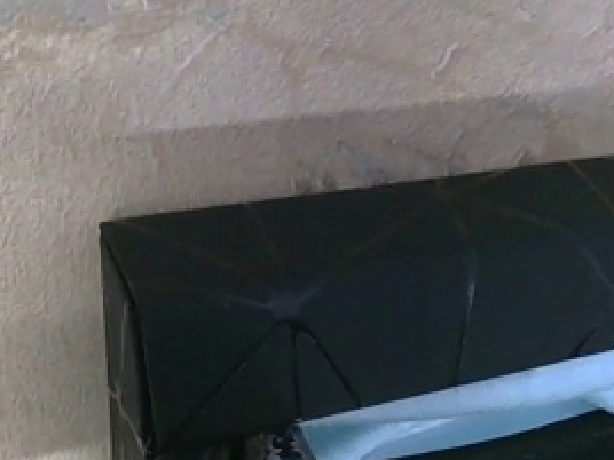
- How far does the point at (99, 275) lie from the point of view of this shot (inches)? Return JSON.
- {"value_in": 5.2}
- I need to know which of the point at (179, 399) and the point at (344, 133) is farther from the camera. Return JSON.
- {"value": "point at (344, 133)"}
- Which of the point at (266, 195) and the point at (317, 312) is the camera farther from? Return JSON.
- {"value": "point at (266, 195)"}
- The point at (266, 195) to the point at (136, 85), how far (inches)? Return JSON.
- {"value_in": 1.1}
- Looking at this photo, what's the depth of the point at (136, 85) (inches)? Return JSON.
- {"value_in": 4.9}
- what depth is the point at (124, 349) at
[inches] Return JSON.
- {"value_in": 4.5}
